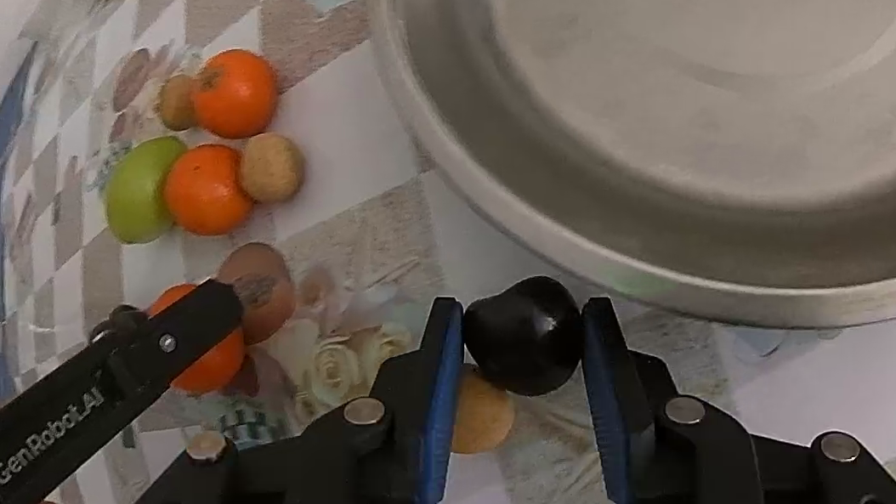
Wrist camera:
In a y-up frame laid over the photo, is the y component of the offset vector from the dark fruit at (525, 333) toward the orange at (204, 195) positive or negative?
positive
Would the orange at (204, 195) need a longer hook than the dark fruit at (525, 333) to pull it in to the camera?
yes
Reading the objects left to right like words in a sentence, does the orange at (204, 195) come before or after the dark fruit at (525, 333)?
before
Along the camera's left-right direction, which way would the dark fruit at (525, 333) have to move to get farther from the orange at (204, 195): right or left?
right
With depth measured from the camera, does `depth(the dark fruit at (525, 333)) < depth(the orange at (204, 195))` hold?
yes
